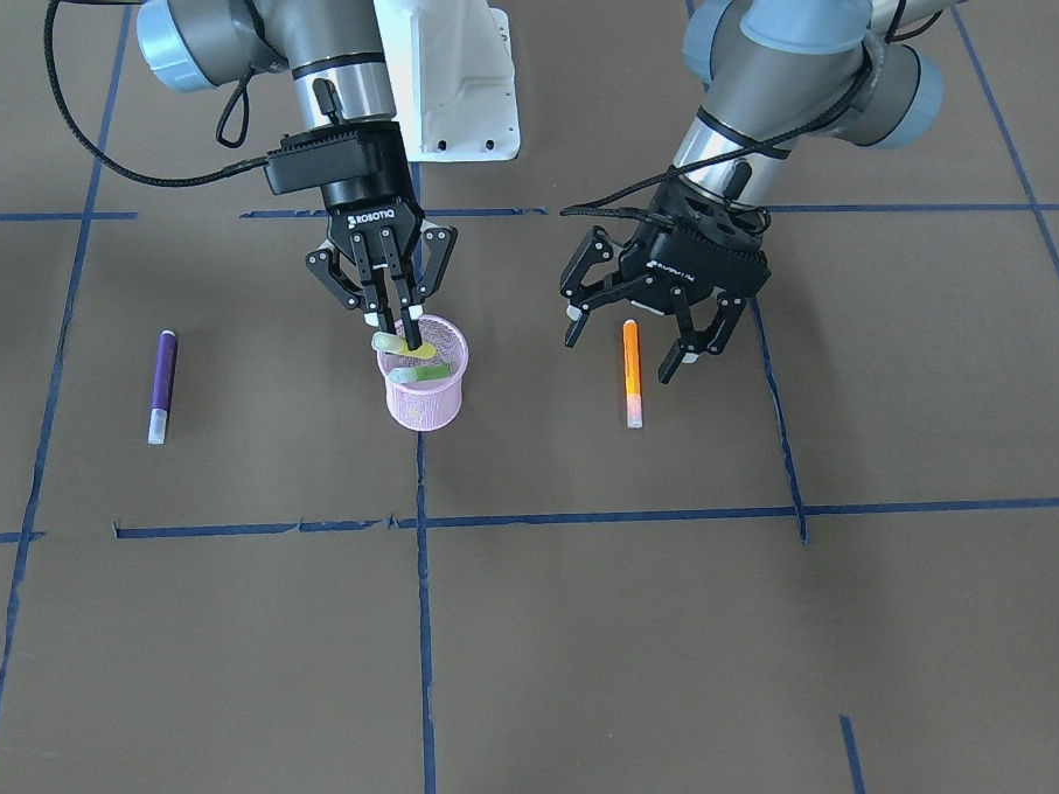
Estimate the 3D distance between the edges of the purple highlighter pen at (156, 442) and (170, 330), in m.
0.132
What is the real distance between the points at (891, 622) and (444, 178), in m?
0.719
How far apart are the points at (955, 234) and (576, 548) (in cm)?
65.0
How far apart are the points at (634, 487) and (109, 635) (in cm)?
54.6
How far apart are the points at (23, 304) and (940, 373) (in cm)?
105.5
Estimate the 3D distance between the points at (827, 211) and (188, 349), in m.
0.795
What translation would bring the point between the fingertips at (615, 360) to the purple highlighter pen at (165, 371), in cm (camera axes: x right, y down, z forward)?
-46.6, 0.0, 16.0
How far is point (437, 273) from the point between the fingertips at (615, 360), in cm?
18.0
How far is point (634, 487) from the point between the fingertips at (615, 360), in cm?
18.9
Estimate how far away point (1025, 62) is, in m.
1.154
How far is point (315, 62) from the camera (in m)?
0.606
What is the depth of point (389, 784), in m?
0.733
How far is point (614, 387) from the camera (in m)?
0.913
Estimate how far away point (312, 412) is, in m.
0.882
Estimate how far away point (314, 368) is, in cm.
90.3
